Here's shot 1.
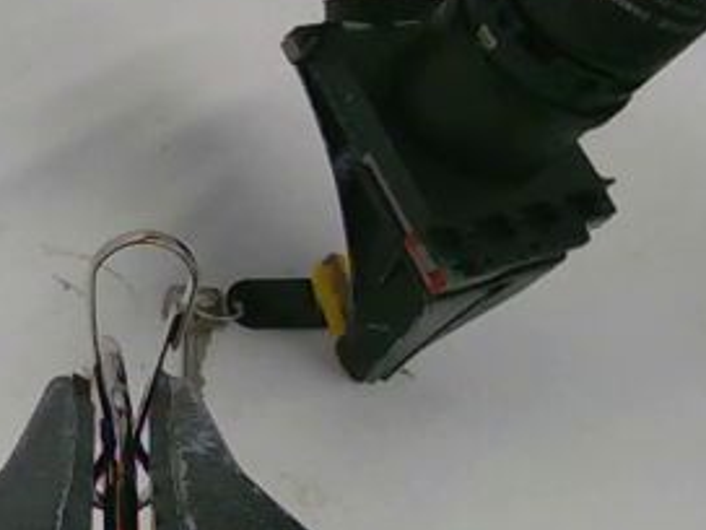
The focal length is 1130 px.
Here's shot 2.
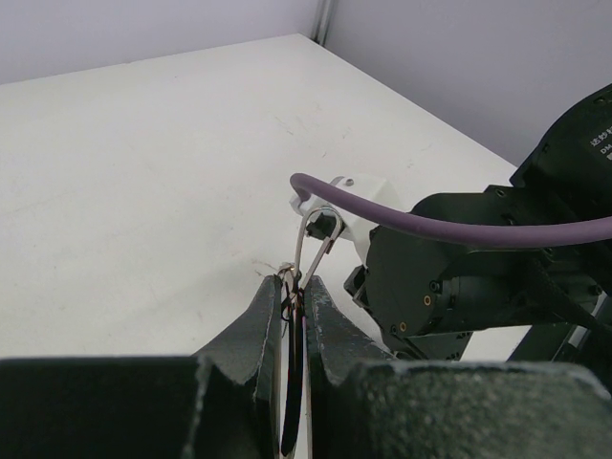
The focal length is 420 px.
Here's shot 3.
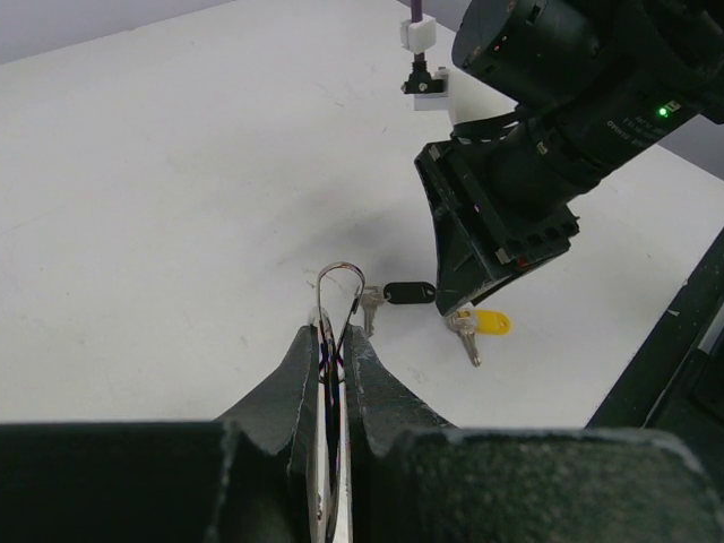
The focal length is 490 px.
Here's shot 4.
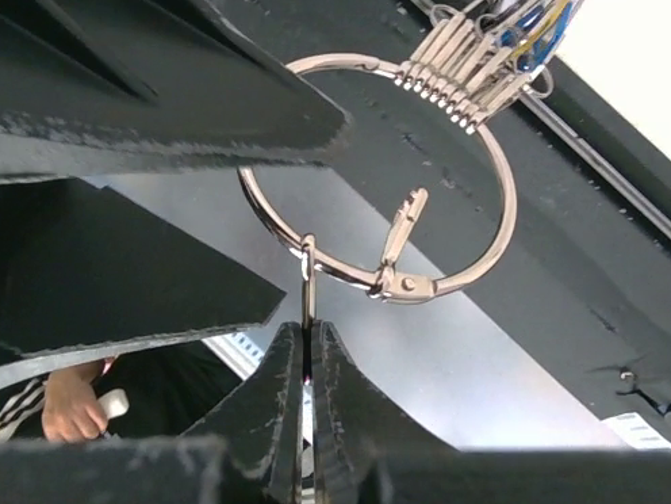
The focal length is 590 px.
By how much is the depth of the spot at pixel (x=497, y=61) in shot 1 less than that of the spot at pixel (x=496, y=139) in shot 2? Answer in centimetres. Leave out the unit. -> 45.5
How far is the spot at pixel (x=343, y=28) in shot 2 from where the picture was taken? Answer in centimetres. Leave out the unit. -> 90.1
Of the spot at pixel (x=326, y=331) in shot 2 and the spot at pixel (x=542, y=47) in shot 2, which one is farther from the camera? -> spot at pixel (x=542, y=47) in shot 2
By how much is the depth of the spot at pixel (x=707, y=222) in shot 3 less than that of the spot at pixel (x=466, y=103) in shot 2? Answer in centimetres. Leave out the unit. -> 21.9
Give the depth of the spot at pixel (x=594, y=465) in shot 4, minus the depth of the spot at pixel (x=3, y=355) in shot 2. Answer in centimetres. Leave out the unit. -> -29.7
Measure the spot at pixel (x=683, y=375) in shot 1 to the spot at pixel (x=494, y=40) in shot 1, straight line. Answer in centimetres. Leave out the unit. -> 21.5
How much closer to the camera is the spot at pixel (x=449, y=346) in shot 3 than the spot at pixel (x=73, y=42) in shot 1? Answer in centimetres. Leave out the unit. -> 9.1
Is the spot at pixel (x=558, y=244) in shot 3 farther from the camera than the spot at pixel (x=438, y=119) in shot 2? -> No.
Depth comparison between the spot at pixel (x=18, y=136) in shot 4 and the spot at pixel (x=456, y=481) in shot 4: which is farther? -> spot at pixel (x=18, y=136) in shot 4
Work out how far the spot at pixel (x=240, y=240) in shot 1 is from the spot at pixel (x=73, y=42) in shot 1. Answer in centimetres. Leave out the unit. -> 12.9
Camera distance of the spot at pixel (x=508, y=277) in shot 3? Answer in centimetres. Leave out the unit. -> 33.8
